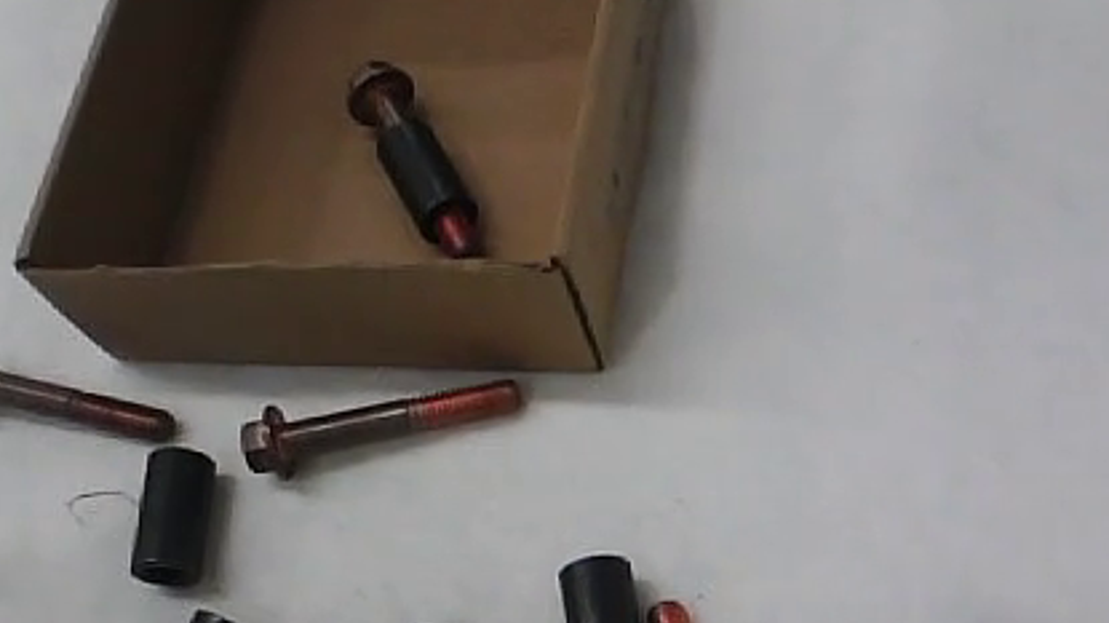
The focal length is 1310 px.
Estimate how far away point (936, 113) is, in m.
0.359
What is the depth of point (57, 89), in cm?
43.3
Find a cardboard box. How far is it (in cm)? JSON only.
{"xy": [220, 223], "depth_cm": 39.3}
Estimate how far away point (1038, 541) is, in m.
0.306
